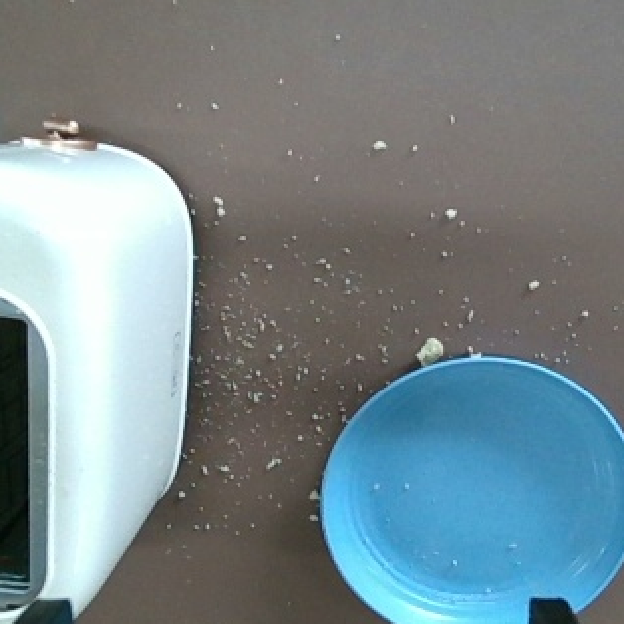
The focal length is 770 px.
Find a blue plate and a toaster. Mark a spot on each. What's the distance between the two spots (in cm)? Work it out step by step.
Blue plate: pixel (485, 489), depth: about 49.2 cm
Toaster: pixel (38, 251), depth: about 30.2 cm
Gap across the image: about 24.8 cm
Depth gap = 49.2 - 30.2 = 19.0 cm
Total distance = sqrt(gap across the image^2 + depth gap^2) = sqrt(24.8^2 + 19.0^2) = 31.2 cm
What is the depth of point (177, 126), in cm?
44.5
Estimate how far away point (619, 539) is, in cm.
47.9
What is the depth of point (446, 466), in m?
0.489
